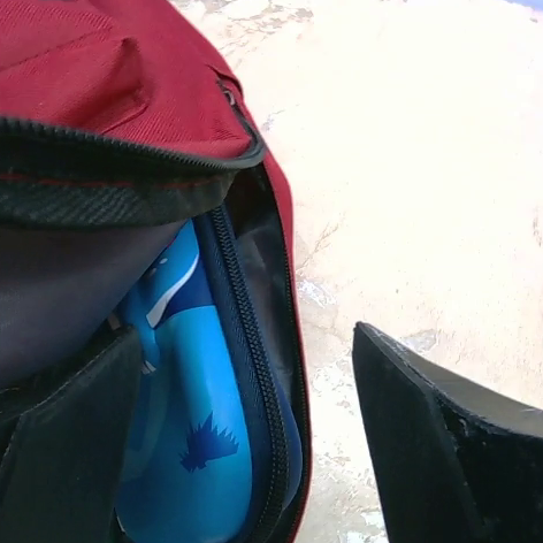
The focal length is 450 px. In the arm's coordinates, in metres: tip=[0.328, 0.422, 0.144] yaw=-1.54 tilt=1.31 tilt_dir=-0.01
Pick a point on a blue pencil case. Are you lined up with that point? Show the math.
Blue pencil case: at (200, 434)
Where the gripper would land if lowered vertically: (245, 334)
Gap right in the image ≈ -0.014 m
Gap up in the image ≈ -0.034 m
Image right, in the arm's axes = (cos(yaw), sin(yaw)) = (cos(-1.54), sin(-1.54)) = (0.031, -1.000)
Image up, in the arm's axes = (-sin(yaw), cos(yaw)) = (1.000, 0.031)
Move = gap right × image right + gap up × image up = -0.014 × (0.031, -1.000) + (-0.034) × (1.000, 0.031) = (-0.034, 0.013) m
Goal = tip + move = (0.328, 0.422) + (-0.034, 0.013) = (0.294, 0.435) m
Distance to move = √((-0.034)² + 0.013²) = 0.036 m
Lined up (within 0.02 m)? 0.036 ≥ 0.02, so no
